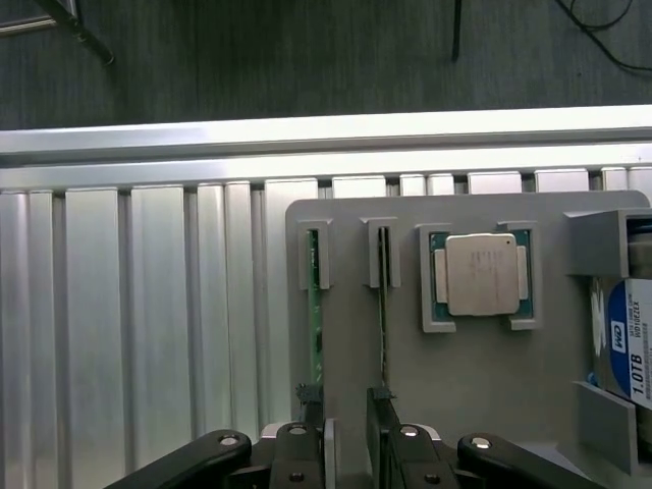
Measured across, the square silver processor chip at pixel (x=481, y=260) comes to 1.5 inches.
